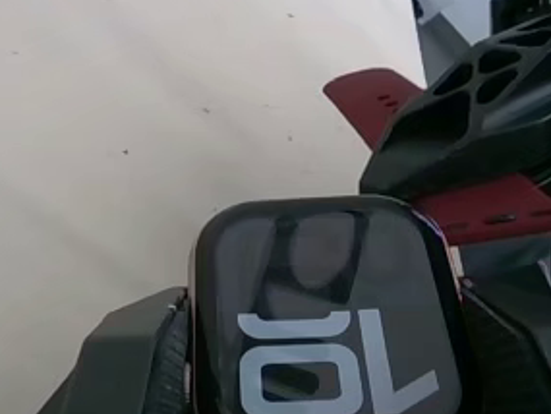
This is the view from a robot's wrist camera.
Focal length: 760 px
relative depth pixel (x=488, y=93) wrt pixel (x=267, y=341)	5 centimeters
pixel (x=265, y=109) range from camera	34 centimeters
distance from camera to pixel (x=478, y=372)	9 centimeters
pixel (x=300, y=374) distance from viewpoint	9 centimeters
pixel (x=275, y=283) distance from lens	10 centimeters
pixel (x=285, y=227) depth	11 centimeters
